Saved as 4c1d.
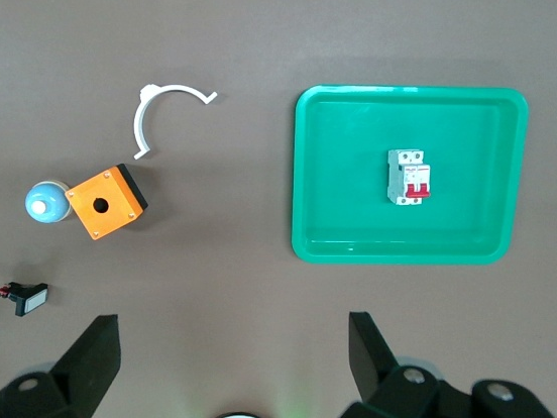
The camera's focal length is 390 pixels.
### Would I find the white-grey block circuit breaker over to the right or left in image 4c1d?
right

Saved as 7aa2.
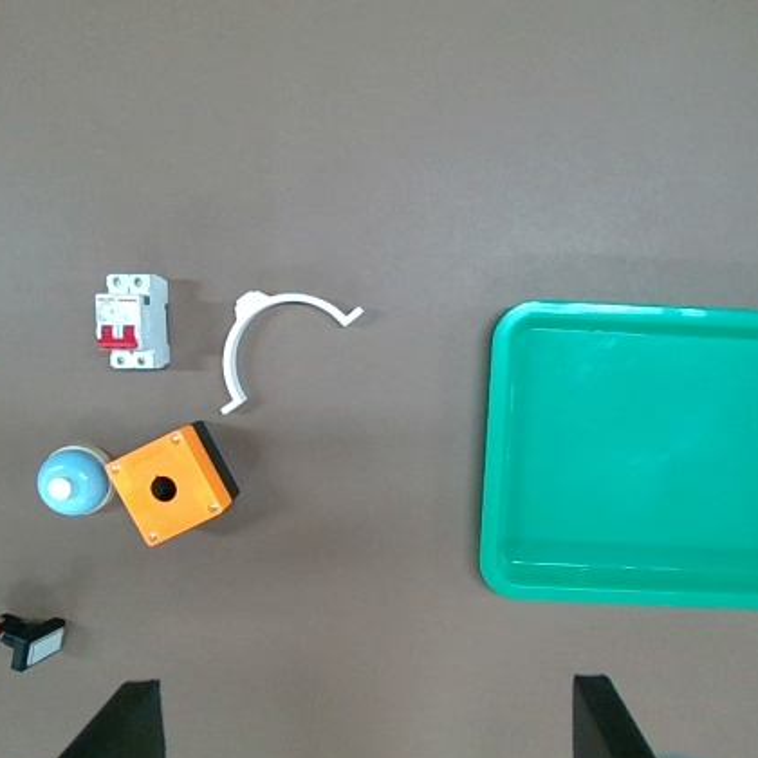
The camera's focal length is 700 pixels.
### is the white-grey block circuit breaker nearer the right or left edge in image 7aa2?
left

